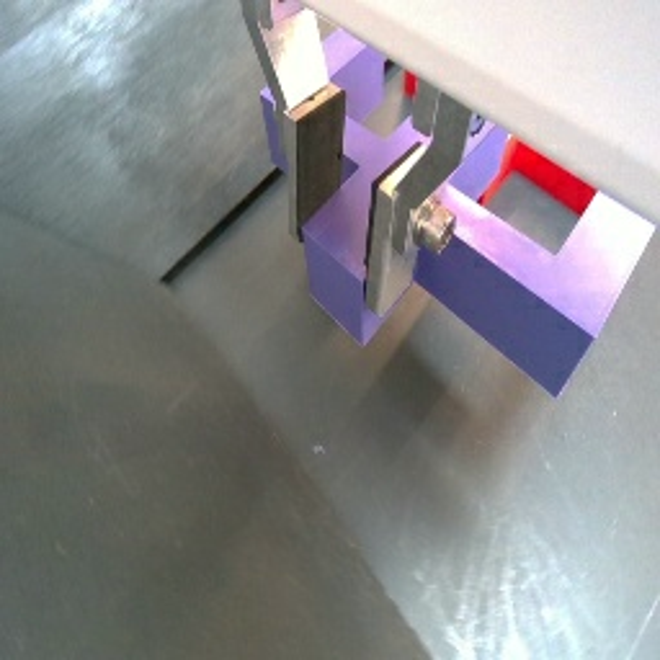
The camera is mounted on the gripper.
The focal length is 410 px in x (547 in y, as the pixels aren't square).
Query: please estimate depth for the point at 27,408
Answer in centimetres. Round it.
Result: 14 cm
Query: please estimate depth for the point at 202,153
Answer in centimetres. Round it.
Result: 25 cm
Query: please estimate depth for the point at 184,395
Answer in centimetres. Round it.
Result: 19 cm
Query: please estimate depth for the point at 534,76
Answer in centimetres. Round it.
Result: 6 cm
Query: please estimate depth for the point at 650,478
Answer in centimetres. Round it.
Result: 18 cm
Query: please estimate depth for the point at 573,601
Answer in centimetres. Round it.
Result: 17 cm
